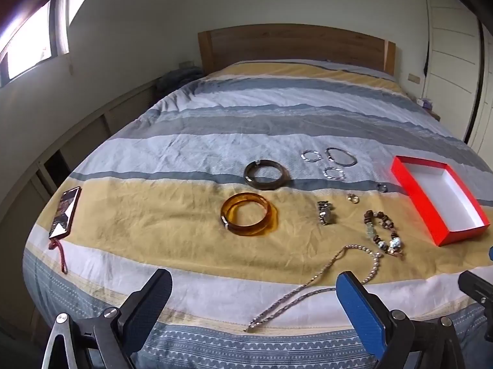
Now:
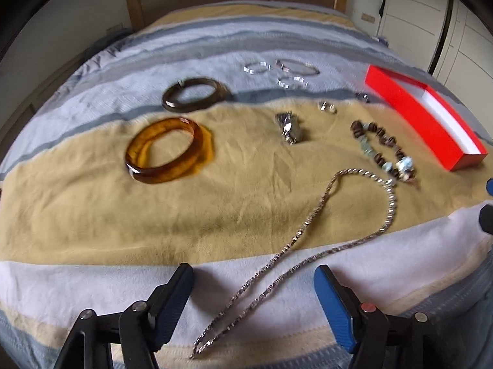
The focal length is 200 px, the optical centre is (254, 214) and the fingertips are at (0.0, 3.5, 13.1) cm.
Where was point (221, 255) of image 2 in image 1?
[274, 280]
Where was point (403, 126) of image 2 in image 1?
[408, 210]
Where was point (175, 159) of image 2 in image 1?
[254, 224]
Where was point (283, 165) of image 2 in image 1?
[315, 239]
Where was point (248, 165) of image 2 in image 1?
[296, 236]
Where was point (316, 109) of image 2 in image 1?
[345, 199]
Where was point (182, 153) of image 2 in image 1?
[259, 221]
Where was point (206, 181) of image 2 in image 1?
[271, 241]
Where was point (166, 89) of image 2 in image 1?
[246, 165]
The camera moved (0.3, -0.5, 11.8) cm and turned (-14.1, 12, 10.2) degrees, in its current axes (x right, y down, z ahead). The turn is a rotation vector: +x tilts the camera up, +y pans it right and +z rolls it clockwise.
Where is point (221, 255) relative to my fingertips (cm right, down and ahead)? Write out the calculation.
In image 1: (274, 280)
Lens distortion: too large to triangulate
Estimated depth ≈ 11.6 cm
Right of the camera = (x - centre x) × depth / focal length = (221 - 254) × 11.6 / 200 = -1.9 cm
Down from the camera = (y - centre y) × depth / focal length = (255 - 214) × 11.6 / 200 = 2.4 cm
From the fingertips = (right, down, depth) - fingertips = (-1.9, 2.4, 11.6) - (0.0, 3.5, 13.1) = (-1.9, -1.1, -1.5) cm
Between the fingers? maybe
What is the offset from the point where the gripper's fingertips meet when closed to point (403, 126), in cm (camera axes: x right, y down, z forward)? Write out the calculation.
In image 1: (408, 210)
Lens distortion: significant, but it mostly cancels in the depth
Corrected for the turn = (408, 210) rotated by (14.1, -12, -10.2) degrees = (348, 141)
Shift in x = 348 - 403 = -55 px
Pixels from centre = 348 - 254 = 94 px
Depth = (focal length × move right - pixels from centre × move ahead) / shift = (200 × 0.3 - 94 × 11.8) / (-55) = (60 - 1109.2) / (-55) = -1049.2 / (-55) = 19.1 cm
Right of the camera ≈ 19.8 cm
Down from the camera ≈ -11.7 cm
From the fingertips = (right, down, depth) - fingertips = (19.8, -11.7, 19.1) - (0.0, 3.5, 13.1) = (19.8, -15.2, 6.0) cm
Between the fingers? no
